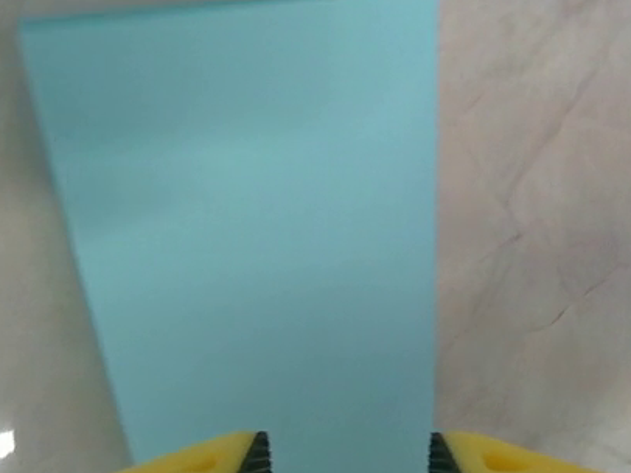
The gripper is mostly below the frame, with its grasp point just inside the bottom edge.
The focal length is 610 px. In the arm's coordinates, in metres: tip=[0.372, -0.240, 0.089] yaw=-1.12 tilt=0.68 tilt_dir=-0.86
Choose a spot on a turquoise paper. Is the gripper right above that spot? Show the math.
Turquoise paper: pixel (244, 212)
Where the gripper would land: (182, 326)
Offset right in the image ≈ 0.016 m
Offset up in the image ≈ 0.026 m
Image right, in the arm's axes = (cos(yaw), sin(yaw)) = (cos(-1.12), sin(-1.12)) = (0.436, -0.900)
Image up, in the arm's axes = (-sin(yaw), cos(yaw)) = (0.900, 0.436)
Move = offset right * image right + offset up * image up = 0.016 * (0.436, -0.900) + 0.026 * (0.900, 0.436) = (0.030, -0.003) m
Target = tip + move = (0.372, -0.240) + (0.030, -0.003) = (0.402, -0.243) m
Length of the move = sqrt(0.030^2 + (-0.003)^2) = 0.030 m
Lined up (within 0.02 m)? 0.030 >= 0.02, so no
